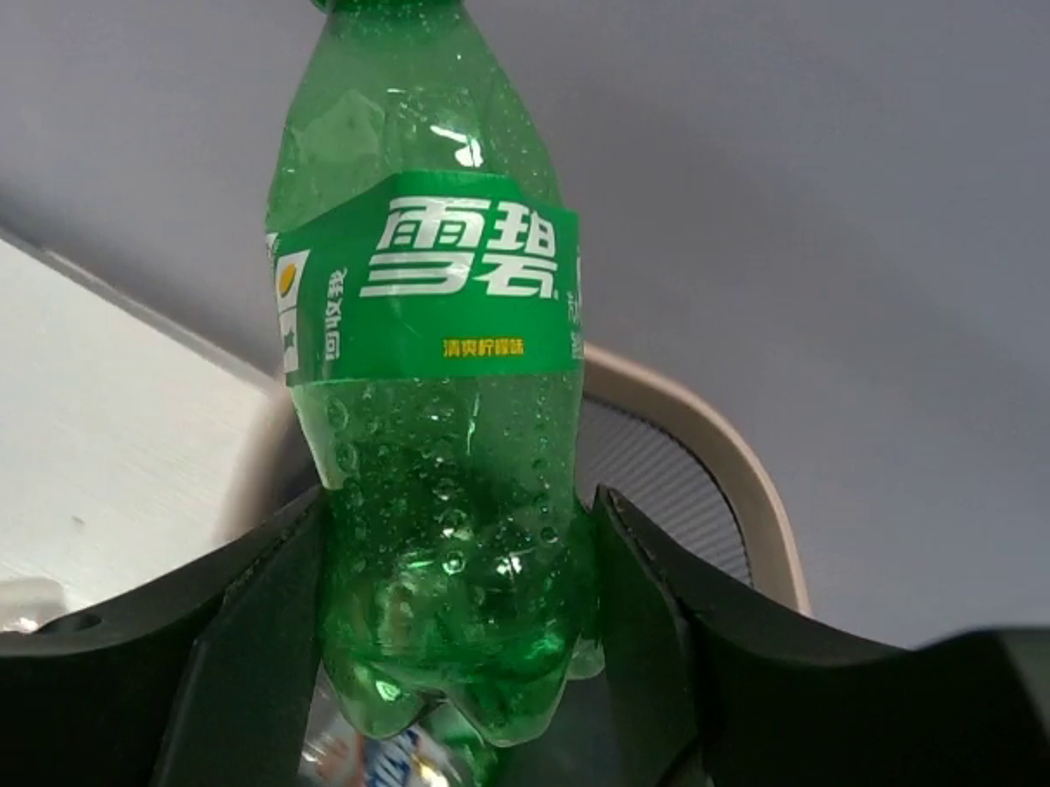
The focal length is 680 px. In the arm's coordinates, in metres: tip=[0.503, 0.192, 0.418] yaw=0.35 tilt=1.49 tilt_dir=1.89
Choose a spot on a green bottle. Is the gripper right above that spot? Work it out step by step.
Green bottle: at (435, 434)
Spot straight below the gripper: (467, 501)
Offset right in the picture ≈ -0.017 m
Offset up in the picture ≈ -0.002 m
Picture right, in the arm's axes = (cos(yaw), sin(yaw)) = (cos(0.35), sin(0.35)) = (0.939, 0.343)
Picture up, in the arm's axes = (-sin(yaw), cos(yaw)) = (-0.343, 0.939)
Move = offset right × picture right + offset up × picture up = -0.017 × (0.939, 0.343) + (-0.002) × (-0.343, 0.939) = (-0.015, -0.008) m
New position = tip + move = (0.503, 0.192) + (-0.015, -0.008) = (0.488, 0.184) m
Distance to move = √((-0.015)² + (-0.008)²) = 0.017 m
Lined up (within 0.02 m)? 0.017 < 0.02, so yes
